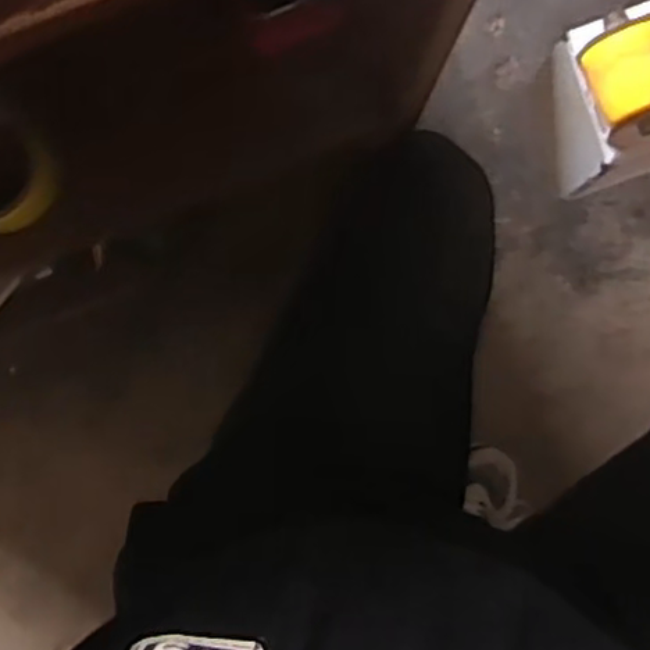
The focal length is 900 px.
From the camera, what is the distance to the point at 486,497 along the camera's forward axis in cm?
112.2

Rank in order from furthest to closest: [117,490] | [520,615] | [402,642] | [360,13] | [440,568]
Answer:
[117,490] > [360,13] > [440,568] > [520,615] > [402,642]

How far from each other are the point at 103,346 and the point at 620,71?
0.97 meters

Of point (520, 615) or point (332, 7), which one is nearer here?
point (520, 615)

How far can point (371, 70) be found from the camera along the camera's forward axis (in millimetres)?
663

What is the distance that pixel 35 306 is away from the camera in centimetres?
115.6

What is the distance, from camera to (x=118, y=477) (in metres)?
1.20

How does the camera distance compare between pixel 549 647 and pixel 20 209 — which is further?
pixel 20 209

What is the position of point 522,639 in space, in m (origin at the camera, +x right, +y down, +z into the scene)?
(0.080, 0.128, 0.361)

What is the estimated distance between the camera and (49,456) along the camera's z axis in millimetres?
1188

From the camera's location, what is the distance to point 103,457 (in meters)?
1.20

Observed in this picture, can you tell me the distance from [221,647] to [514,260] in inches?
38.11

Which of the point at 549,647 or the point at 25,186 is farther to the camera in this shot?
the point at 25,186

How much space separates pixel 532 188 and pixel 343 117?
565 mm

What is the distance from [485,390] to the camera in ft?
3.99

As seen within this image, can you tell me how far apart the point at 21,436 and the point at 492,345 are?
25.09 inches

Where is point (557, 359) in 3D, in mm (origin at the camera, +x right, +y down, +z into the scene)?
(305, 46, 1197)

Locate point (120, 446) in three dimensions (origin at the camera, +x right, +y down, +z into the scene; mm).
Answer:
(-276, 164, 1200)

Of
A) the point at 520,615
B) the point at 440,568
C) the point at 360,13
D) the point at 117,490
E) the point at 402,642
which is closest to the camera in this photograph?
the point at 402,642

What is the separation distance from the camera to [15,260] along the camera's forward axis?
1.02 metres

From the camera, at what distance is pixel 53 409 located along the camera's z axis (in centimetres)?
118.3

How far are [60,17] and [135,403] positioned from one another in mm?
941

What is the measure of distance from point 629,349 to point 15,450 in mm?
814
